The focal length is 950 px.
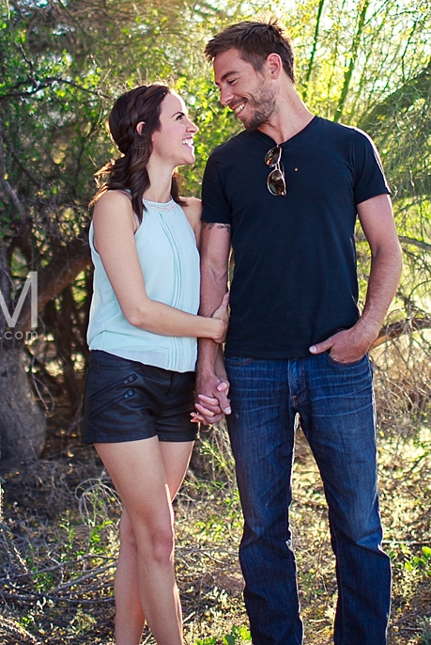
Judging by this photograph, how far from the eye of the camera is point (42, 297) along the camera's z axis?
573 cm

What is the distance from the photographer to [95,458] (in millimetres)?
5537

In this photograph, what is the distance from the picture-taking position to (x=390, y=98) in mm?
4488

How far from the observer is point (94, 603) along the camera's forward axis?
3.73m

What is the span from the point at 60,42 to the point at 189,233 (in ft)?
8.91

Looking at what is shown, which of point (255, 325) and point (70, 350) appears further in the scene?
point (70, 350)

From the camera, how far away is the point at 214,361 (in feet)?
9.32

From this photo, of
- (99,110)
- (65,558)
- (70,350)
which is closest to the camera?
(65,558)

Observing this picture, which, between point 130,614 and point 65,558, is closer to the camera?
point 130,614

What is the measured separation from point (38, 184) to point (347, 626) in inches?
128

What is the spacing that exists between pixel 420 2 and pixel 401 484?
2.42 meters

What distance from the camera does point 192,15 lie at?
515 centimetres

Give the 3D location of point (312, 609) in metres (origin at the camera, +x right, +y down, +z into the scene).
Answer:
(0.36, 1.04, 3.63)

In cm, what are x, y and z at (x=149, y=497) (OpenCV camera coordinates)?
(-18, 47, 267)

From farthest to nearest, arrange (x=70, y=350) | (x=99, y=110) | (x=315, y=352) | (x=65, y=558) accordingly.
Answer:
(x=70, y=350)
(x=99, y=110)
(x=65, y=558)
(x=315, y=352)

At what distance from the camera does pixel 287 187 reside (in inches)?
106

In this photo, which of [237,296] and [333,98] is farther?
[333,98]

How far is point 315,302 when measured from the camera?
2.71 meters

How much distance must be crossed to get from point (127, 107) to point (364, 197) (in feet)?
2.44

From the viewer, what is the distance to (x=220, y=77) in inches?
109

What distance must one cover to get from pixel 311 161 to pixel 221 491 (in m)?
2.56

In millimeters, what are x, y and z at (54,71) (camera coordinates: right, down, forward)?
(-858, -1330, 4936)

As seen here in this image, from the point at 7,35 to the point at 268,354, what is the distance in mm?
2745
